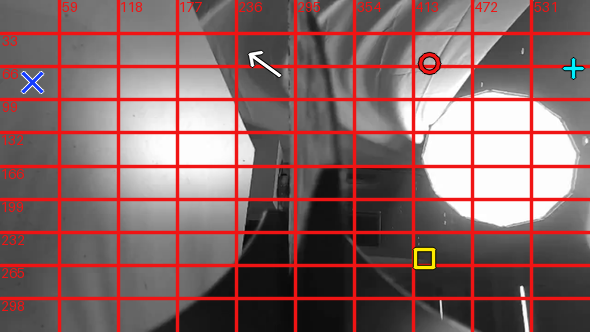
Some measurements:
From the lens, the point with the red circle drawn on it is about 2.17 m away.
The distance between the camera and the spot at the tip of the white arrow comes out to 1.99 m.
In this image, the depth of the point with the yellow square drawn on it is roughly 5.25 m.
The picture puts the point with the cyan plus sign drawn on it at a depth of 3.24 m.
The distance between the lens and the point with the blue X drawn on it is 0.25 m.
